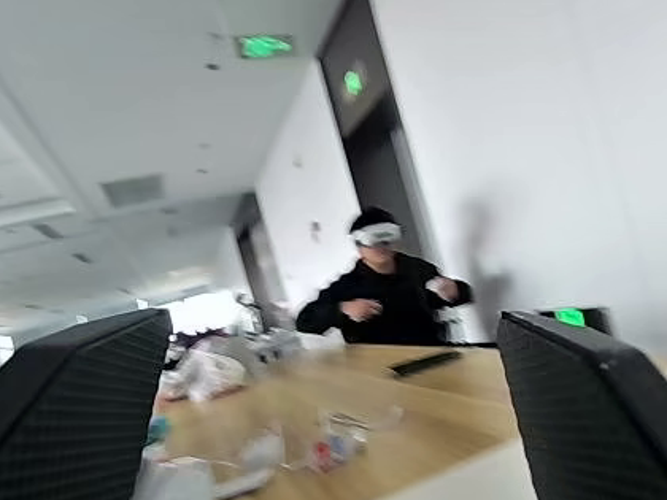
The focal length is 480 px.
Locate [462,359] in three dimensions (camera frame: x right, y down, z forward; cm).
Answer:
(28.2, 23.9, 101.9)

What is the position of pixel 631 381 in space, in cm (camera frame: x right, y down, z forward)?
(3.8, 1.7, 5.9)

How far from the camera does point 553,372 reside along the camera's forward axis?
0.237ft

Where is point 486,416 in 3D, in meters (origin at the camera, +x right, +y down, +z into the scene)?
(0.214, 0.232, 0.644)

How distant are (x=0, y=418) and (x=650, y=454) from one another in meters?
0.076

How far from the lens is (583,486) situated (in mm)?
63

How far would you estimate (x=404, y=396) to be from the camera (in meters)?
0.859

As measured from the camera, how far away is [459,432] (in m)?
0.611

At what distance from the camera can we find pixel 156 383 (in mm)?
91

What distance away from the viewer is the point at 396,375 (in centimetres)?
104.9

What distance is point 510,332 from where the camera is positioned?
88 mm

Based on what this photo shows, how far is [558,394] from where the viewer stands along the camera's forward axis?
7.0 cm

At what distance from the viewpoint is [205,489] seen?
1.611 ft
